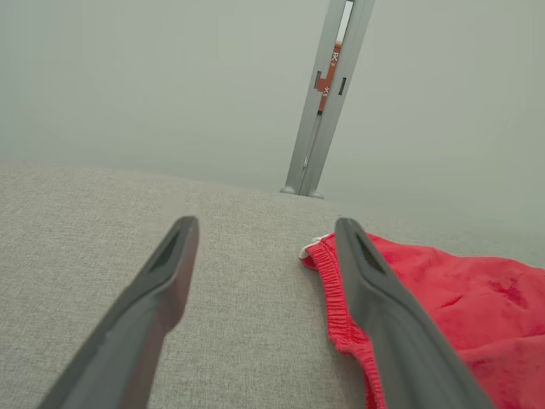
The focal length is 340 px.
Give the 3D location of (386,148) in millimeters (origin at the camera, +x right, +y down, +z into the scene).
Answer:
(259, -128, 784)

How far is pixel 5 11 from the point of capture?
1.934 ft

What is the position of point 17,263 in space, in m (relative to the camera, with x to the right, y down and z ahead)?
(-0.202, 0.047, 0.253)

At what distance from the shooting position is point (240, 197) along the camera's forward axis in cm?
43.0

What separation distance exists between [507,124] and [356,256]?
2.895 ft

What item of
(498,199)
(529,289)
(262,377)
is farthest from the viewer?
(498,199)

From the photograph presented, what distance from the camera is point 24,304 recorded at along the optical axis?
0.222 meters

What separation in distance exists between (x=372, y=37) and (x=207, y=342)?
2.151 feet

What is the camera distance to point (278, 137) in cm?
75.2

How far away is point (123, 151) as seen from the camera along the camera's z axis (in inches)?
28.92

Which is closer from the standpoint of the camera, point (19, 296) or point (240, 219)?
point (19, 296)

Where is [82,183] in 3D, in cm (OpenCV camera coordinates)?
(-22.2, -2.4, 38.3)

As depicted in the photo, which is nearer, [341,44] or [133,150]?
[341,44]

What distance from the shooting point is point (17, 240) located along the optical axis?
277 millimetres

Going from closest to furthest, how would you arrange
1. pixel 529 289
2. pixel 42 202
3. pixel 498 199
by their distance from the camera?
1. pixel 529 289
2. pixel 42 202
3. pixel 498 199

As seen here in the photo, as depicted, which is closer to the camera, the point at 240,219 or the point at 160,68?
the point at 240,219

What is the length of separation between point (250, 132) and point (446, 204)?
20.71 inches

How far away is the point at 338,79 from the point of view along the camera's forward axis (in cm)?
70.2

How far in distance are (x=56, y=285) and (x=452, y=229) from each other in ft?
1.568

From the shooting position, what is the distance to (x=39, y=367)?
0.188 meters

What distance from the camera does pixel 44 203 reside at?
1.092 feet

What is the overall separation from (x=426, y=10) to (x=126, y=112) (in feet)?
2.053

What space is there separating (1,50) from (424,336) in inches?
33.47
